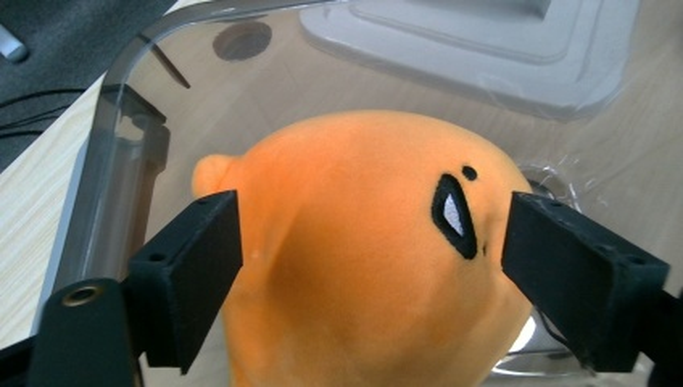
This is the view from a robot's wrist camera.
What is the depth value of the toy at pixel <363, 258>? Report lengths in centimeters. No need to be exact. Write numbers in words. -> nine centimetres
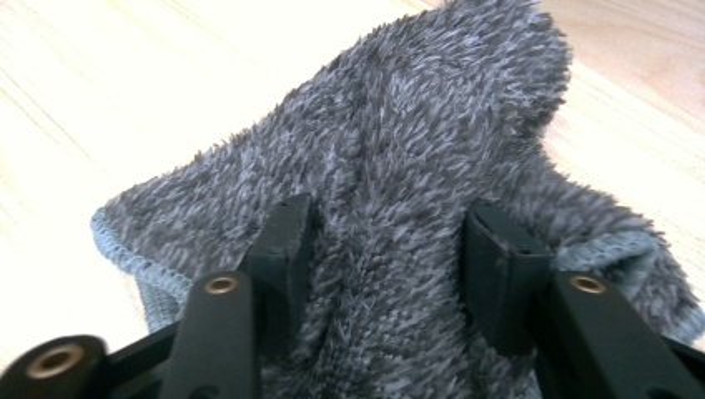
What is the depth value of the fuzzy grey cloth at pixel <433, 125>? Report lengths in centimeters. No need to be exact. Write numbers in words. -> ten centimetres
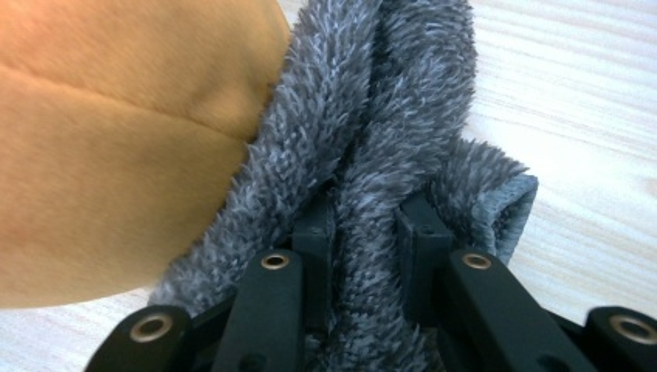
What is the depth value of the grey fringe at pixel <388, 99>? Report lengths in centimeters. No need to be exact. Write numbers in words. -> nine centimetres
